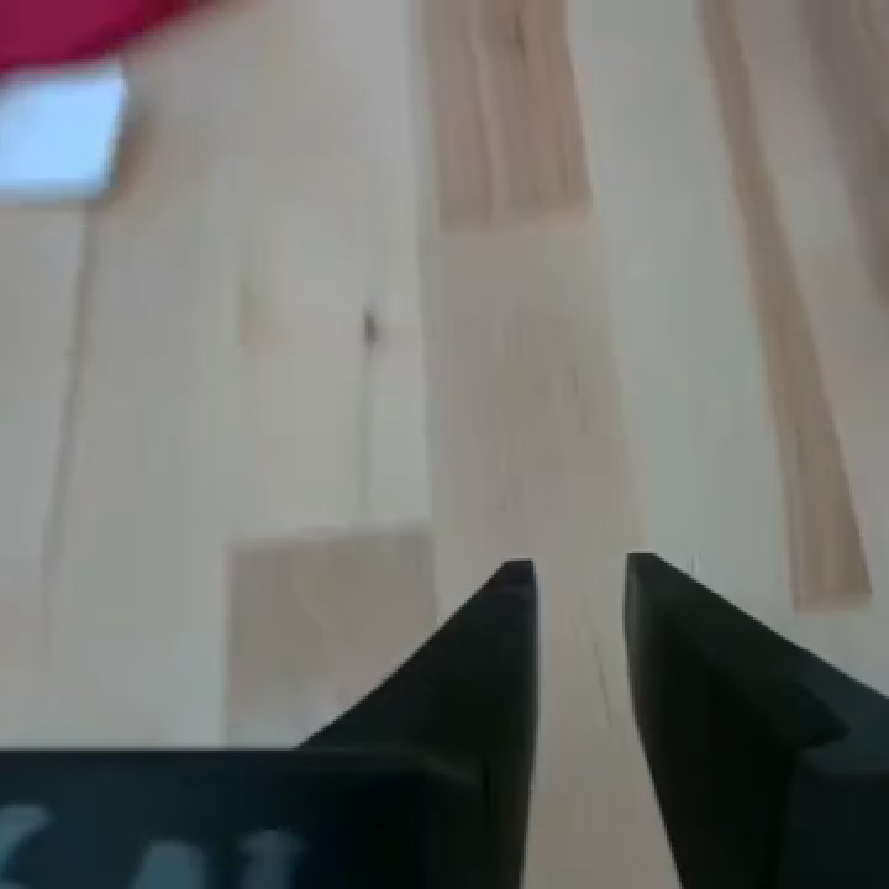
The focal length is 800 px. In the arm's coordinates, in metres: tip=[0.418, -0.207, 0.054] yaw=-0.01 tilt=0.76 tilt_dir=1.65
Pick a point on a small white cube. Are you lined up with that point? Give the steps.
Small white cube: pixel (53, 112)
Going straight down, the gripper lands at: (578, 655)
Gap right in the picture ≈ -0.138 m
Gap up in the picture ≈ 0.148 m
Picture right, in the arm's axes = (cos(yaw), sin(yaw)) = (cos(-0.01), sin(-0.01)) = (1.000, -0.010)
Picture up, in the arm's axes = (-sin(yaw), cos(yaw)) = (0.010, 1.000)
Move = gap right × picture right + gap up × picture up = -0.138 × (1.000, -0.010) + 0.148 × (0.010, 1.000) = (-0.137, 0.149) m
New position = tip + move = (0.418, -0.207) + (-0.137, 0.149) = (0.281, -0.058) m
Length of the move = √((-0.137)² + 0.149²) = 0.202 m
Lined up (within 0.02 m)? 0.202 ≥ 0.02, so no
